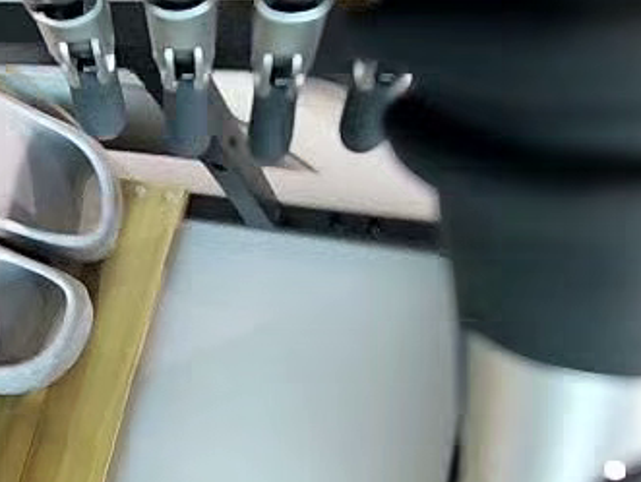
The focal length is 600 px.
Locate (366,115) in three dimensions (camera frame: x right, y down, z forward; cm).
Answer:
(1.1, -2.9, 14.4)

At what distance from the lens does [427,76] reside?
2.39 inches

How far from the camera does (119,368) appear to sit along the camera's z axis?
1.638ft

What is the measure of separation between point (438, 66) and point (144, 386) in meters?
0.50

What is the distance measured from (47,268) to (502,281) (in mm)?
400

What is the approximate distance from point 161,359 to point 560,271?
49.2cm

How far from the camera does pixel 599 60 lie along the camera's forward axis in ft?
0.16

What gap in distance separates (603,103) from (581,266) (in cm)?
1.5

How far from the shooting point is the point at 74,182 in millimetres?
427

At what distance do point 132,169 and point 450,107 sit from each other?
1.556 ft

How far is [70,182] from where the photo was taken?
425mm

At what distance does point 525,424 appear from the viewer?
6.7cm

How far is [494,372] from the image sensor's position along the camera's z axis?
6.7 cm

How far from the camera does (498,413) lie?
6.9 centimetres

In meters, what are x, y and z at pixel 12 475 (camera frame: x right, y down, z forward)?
(-0.245, 0.188, 0.459)

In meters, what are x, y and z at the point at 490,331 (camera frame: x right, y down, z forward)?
(0.018, 0.010, 0.066)

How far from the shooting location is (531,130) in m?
0.05
